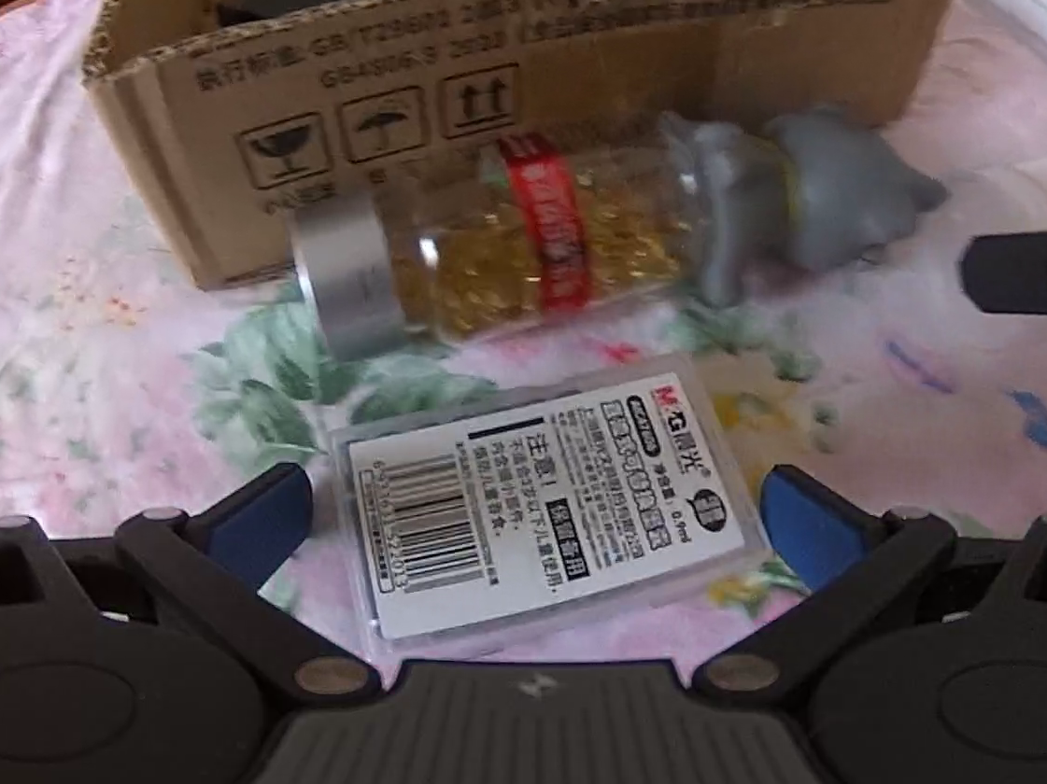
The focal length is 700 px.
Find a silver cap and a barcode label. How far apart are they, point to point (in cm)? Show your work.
Silver cap: at (353, 276), depth ~ 14.2 cm
Barcode label: at (545, 520), depth ~ 15.0 cm
Difference across the image ~ 6.7 cm
Depth difference = 15.0 - 14.2 = 0.8 cm
Distance = sqrt(difference across the image**2 + depth difference**2) = sqrt(6.7**2 + 0.8**2) = 6.7 cm
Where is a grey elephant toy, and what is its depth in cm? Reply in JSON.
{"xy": [826, 203], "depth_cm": 16.1}
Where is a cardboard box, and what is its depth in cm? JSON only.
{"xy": [545, 72], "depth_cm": 16.2}
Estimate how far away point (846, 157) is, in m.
0.165
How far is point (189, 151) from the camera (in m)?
0.142
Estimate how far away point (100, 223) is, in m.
0.199
